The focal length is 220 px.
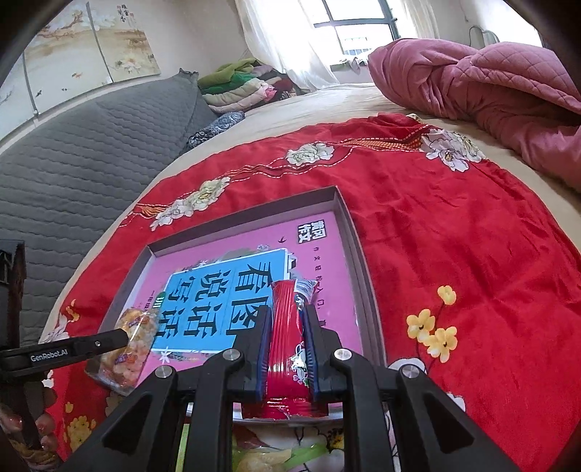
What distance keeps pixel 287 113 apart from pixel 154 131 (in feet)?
2.30

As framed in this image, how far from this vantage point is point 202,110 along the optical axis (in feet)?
4.36

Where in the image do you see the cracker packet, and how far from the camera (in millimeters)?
(127, 348), 161 millimeters

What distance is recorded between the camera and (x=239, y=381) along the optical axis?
0.218 ft

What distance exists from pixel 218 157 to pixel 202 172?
3.16 inches

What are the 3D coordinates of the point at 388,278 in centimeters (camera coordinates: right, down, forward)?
(8.1, 2.0, 16.7)

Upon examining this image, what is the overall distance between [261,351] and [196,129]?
154.3 centimetres

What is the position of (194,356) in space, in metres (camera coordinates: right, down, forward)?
(-0.082, 0.090, 0.170)

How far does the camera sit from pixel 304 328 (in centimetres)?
10.4

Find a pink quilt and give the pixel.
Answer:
(490, 80)

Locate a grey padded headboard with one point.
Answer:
(90, 145)

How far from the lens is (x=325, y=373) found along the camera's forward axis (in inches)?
2.77

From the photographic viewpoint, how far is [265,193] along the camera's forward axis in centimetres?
33.0

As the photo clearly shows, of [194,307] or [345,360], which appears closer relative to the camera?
[345,360]

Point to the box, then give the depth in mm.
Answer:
(352, 236), 186 mm

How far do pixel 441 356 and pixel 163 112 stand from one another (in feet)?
4.87

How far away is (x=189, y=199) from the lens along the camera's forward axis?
17.18 inches

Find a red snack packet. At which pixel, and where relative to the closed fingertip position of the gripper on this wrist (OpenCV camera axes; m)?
(285, 337), offset (-0.002, 0.004, -0.027)

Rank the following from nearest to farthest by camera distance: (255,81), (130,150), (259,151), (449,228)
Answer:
(449,228)
(259,151)
(130,150)
(255,81)

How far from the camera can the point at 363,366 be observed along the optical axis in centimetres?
6.8

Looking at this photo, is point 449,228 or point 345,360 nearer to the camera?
point 345,360

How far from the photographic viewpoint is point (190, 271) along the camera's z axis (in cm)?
26.4
